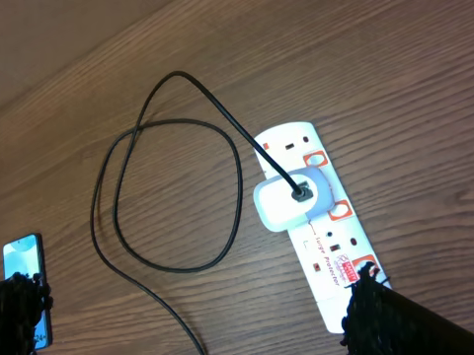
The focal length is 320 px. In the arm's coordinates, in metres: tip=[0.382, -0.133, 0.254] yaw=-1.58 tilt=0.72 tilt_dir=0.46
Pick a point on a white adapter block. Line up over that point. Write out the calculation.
White adapter block: pixel (288, 200)
Spot straight below the gripper: (291, 256)
Error right in the picture ≈ 0.007 m
Error up in the picture ≈ 0.052 m
Picture right, in the arm's axes = (cos(yaw), sin(yaw)) = (cos(-1.58), sin(-1.58)) = (-0.009, -1.000)
Picture up, in the arm's axes = (-sin(yaw), cos(yaw)) = (1.000, -0.009)
Move = error right × picture right + error up × picture up = 0.007 × (-0.009, -1.000) + 0.052 × (1.000, -0.009) = (0.052, -0.007) m
New position = tip + move = (0.382, -0.133) + (0.052, -0.007) = (0.434, -0.140) m
Length of the move = √(0.052² + (-0.007)²) = 0.052 m
Lined up before the move (within 0.02 m)? 0.052 ≥ 0.02, so no
